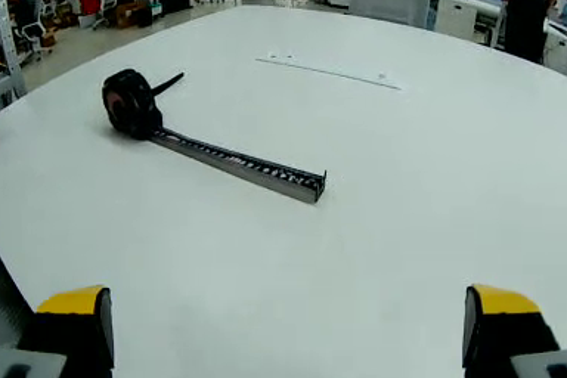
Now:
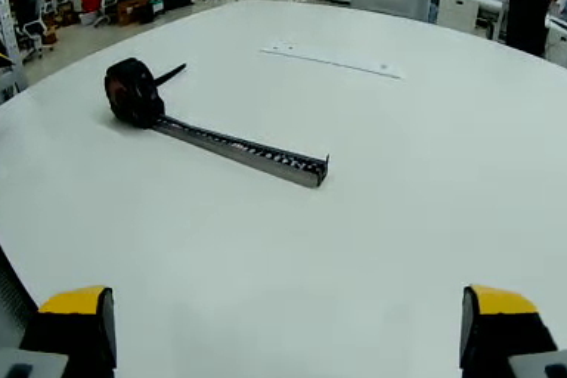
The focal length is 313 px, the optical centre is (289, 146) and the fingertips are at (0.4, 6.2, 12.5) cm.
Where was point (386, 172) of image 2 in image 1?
[383, 185]
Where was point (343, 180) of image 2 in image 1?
[341, 195]
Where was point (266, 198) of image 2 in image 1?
[264, 212]
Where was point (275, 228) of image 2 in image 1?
[273, 243]
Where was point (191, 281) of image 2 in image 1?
[188, 293]
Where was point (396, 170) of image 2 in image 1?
[393, 184]
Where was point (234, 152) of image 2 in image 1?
[231, 166]
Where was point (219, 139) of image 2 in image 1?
[216, 152]
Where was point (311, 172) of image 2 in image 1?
[309, 187]
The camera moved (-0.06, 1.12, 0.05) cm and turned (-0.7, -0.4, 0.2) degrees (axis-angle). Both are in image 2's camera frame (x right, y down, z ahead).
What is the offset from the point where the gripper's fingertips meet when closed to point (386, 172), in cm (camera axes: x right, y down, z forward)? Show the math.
In image 1: (383, 185)
Lens distortion: too large to triangulate
Depth ~ 32.2 cm
Right of the camera ~ 10.3 cm
Down from the camera ~ 2.7 cm
Offset = (right, down, depth) - fingertips = (10.3, 2.7, 32.2) - (0.4, 6.2, 12.5) = (9.9, -3.5, 19.7) cm
If I closed now, would that point be between the fingertips? no
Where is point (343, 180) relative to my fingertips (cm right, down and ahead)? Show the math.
In image 1: (341, 195)
Lens distortion: small
Without the rotation = (341, 195) rotated by (0.7, 0.4, -0.2) degrees = (343, 191)
Parallax in y = 191 - 180 = 11 px
Pixels from centre = 191 - 146 = 45 px
Depth = (focal length * move down - pixels from centre * move ahead) / parallax = (313 * 1.12 - 45 * 0.05) / 11 = (350.56 - 2.25) / 11 = 348.31 / 11 = 31.7 cm
Right of the camera = (x - centre x) * depth / focal length = (343 - 289) * 31.7 / 313 = 5.5 cm
Down from the camera = (y - centre y) * depth / focal length = (180 - 146) * 31.7 / 313 = 3.4 cm
Offset = (right, down, depth) - fingertips = (5.5, 3.4, 31.7) - (0.4, 6.2, 12.5) = (5.1, -2.8, 19.2) cm
If I closed now, would that point be between the fingertips? no
